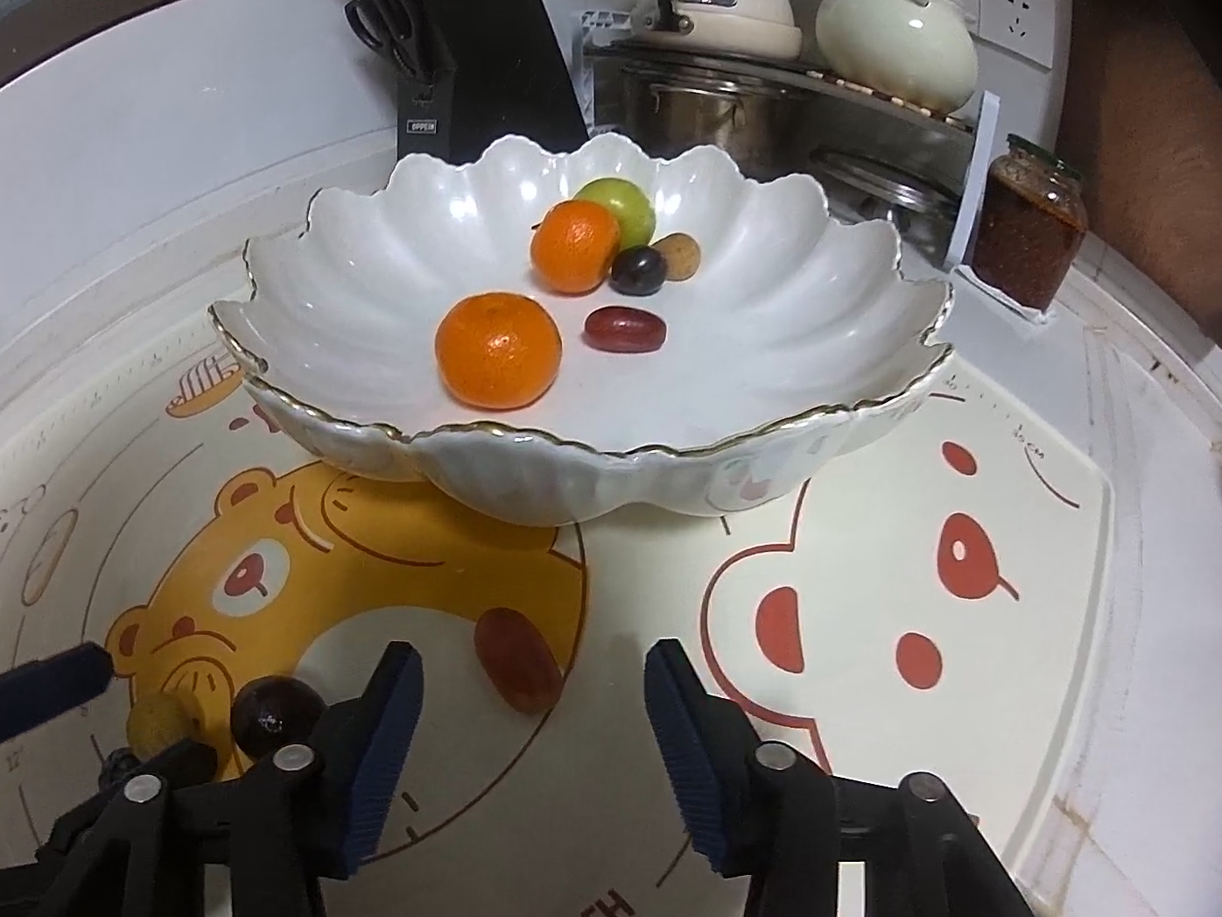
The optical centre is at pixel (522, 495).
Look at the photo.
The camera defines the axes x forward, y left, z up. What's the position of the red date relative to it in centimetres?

(13.3, 0.3, -4.1)

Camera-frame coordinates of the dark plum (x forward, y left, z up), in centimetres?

(11.7, 6.3, -5.1)

